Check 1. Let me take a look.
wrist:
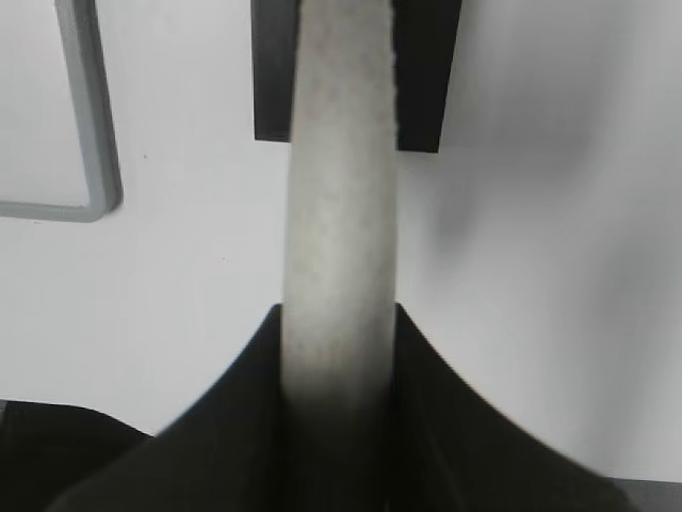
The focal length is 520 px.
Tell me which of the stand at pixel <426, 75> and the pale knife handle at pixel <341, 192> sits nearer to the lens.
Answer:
the pale knife handle
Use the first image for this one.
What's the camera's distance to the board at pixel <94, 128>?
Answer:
21.5 cm
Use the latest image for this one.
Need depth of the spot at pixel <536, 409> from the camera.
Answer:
29.6 cm
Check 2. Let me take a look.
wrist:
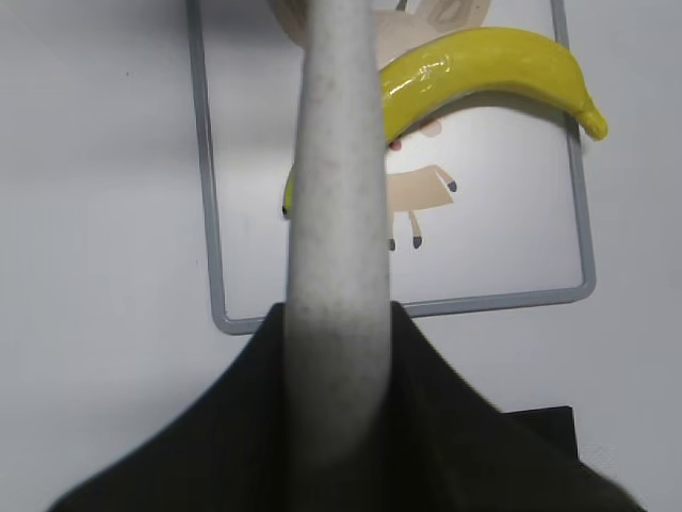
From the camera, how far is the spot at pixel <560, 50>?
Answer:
27.8 cm
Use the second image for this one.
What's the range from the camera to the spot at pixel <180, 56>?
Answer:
30.4 cm
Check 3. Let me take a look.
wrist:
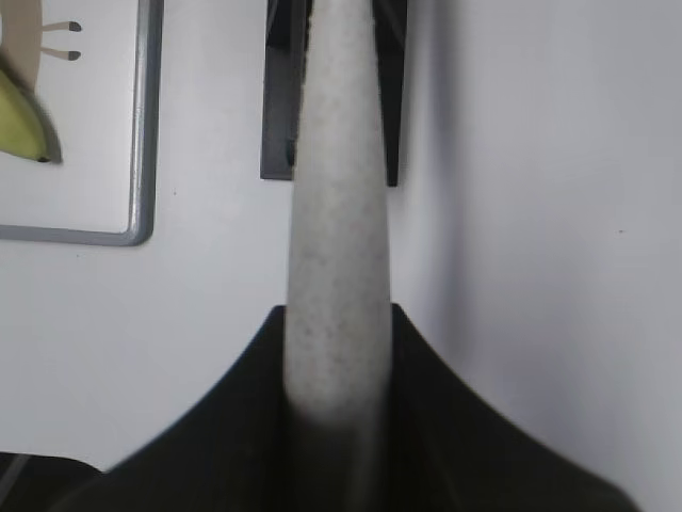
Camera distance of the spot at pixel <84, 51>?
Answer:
29.1 cm
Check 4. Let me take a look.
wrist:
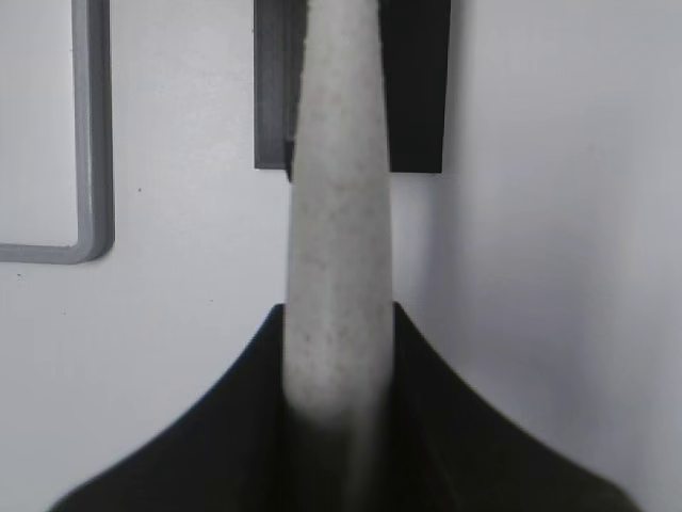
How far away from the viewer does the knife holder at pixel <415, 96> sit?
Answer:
21.1 cm
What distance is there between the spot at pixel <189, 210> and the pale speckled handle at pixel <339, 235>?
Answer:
15.5 cm
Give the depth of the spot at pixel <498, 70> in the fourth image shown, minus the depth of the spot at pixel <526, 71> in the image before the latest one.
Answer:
-8.4 cm
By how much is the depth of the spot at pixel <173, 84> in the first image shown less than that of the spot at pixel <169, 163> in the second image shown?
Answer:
9.2 cm
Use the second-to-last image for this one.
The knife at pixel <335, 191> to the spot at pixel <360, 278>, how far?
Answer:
1.5 cm
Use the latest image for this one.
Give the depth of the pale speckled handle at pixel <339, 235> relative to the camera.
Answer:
8.4 cm
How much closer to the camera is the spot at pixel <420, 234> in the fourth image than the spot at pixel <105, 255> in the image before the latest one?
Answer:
8.0 cm
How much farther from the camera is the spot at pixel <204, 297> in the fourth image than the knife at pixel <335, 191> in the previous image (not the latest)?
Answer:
14.4 cm
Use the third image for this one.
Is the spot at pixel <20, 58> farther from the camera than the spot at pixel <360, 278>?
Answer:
yes
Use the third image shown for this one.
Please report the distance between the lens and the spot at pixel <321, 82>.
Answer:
9.0 cm
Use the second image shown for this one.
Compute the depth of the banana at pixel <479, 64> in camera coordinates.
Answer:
27.1 cm
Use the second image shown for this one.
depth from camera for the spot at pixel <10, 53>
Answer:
30.0 cm
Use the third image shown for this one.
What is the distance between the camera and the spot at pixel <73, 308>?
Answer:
30.5 cm
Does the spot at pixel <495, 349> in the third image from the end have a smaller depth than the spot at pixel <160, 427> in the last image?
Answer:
no
